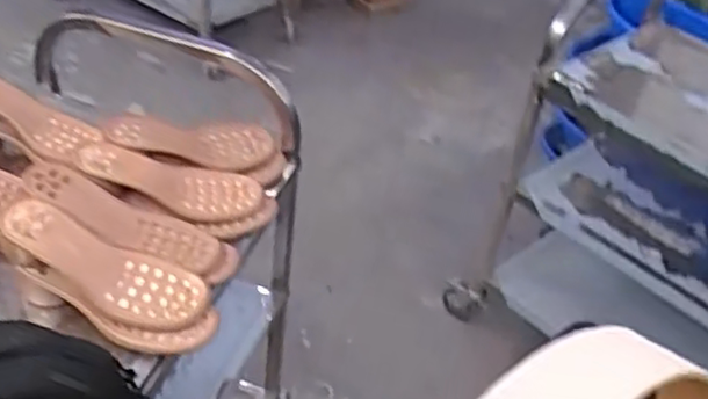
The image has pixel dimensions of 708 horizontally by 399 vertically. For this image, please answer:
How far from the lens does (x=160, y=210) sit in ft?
3.269

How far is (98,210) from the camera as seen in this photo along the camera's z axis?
3.065 feet

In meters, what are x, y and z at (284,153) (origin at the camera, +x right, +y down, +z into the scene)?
(-0.104, -0.069, 1.157)

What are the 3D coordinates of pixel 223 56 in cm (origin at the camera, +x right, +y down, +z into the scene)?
(-18.5, -20.3, 109.6)

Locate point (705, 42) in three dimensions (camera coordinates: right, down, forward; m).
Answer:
(0.806, -0.361, 1.755)

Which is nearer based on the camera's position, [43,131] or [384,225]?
[43,131]

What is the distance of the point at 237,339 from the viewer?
120.9cm

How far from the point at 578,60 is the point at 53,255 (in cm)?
111.7

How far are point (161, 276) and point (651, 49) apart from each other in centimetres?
133.4

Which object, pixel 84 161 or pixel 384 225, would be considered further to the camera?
pixel 384 225

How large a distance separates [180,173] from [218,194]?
57 millimetres

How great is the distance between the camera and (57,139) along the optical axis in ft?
3.583

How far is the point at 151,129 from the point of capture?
41.50 inches

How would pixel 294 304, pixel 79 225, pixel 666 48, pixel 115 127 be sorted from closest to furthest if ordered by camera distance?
pixel 79 225 < pixel 115 127 < pixel 666 48 < pixel 294 304

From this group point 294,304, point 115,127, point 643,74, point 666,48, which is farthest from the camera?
point 294,304

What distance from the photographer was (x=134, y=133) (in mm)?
1027

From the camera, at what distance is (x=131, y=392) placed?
799 millimetres

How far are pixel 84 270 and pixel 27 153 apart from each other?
1.011 ft

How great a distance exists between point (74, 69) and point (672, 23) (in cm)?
200.0

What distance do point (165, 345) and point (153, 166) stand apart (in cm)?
27.3

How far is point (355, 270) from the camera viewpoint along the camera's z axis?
6.433 ft

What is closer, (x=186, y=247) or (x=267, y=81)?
(x=186, y=247)

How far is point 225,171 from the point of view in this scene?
3.492 feet
